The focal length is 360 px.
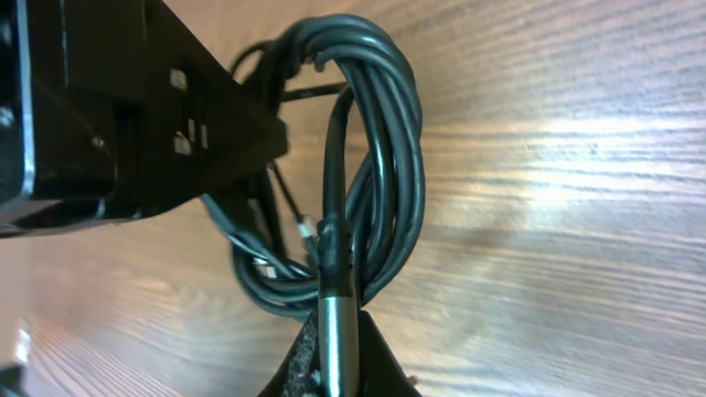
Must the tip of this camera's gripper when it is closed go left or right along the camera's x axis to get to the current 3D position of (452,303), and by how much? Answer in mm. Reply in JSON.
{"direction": "right", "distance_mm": 72}

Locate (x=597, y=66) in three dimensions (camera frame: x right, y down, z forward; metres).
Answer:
(0.147, -0.077, 0.211)

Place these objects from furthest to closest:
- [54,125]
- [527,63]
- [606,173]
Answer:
[527,63] → [606,173] → [54,125]

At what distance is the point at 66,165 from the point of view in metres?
0.070

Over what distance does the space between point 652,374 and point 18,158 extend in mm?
279

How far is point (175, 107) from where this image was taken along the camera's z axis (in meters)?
0.105

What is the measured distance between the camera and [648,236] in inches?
7.65

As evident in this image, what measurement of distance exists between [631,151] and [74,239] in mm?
725

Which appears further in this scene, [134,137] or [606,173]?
[606,173]

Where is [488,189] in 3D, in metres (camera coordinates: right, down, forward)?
(0.093, -0.005, 0.241)

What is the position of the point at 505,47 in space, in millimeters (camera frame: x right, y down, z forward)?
(105, -100, 239)

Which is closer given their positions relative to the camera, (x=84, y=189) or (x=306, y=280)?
(x=84, y=189)

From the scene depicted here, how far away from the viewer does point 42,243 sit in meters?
0.649

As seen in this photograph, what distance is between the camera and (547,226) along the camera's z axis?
220mm

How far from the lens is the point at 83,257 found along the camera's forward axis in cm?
56.1

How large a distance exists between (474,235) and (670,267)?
0.102 metres

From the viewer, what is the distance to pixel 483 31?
9.75 inches

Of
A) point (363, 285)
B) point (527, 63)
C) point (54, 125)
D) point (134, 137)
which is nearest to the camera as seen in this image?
point (54, 125)

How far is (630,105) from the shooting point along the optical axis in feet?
0.661

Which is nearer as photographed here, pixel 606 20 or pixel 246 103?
pixel 246 103

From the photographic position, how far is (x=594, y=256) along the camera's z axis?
0.207 metres

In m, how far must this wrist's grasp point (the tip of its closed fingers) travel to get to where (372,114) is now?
0.066

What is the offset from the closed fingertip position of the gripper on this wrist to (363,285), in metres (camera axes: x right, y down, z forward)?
(0.004, -0.007, 0.018)

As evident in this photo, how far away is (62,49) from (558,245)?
0.797 ft

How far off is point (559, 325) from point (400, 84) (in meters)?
0.187

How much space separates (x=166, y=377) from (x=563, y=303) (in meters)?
0.434

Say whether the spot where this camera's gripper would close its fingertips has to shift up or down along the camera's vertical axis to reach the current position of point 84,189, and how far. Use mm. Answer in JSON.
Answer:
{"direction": "up", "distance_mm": 36}
